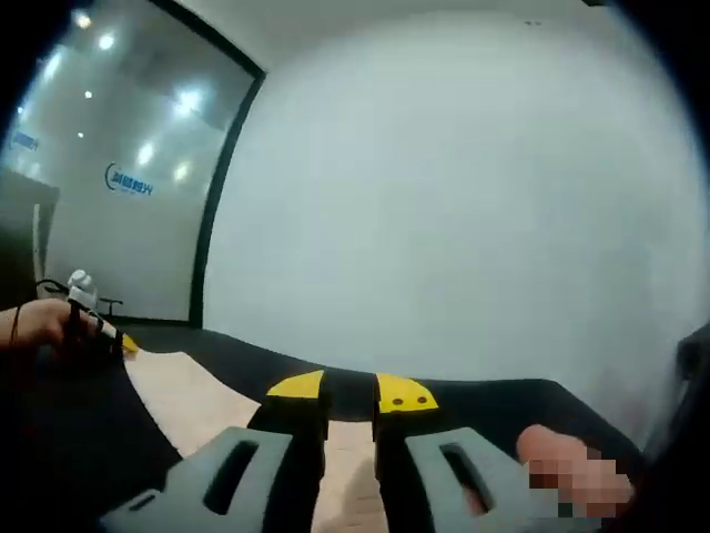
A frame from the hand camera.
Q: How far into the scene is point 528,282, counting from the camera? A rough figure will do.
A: Point 528,282 sits about 0.43 m away.
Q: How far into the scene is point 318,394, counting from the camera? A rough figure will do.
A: Point 318,394 sits about 0.08 m away.
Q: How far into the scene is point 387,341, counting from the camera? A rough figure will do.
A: Point 387,341 sits about 0.55 m away.
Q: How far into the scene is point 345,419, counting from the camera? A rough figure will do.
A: Point 345,419 sits about 0.28 m away.
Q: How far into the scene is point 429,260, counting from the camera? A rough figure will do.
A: Point 429,260 sits about 0.54 m away.
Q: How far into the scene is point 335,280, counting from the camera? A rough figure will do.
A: Point 335,280 sits about 0.64 m away.
